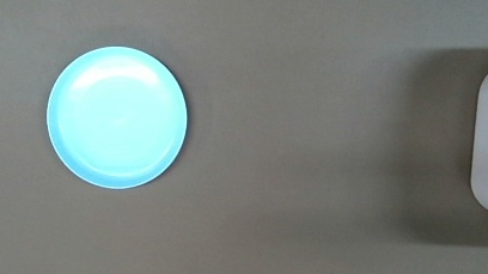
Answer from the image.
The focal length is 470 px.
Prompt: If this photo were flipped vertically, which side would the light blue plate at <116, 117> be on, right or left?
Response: left

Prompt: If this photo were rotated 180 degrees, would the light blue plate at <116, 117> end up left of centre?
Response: no

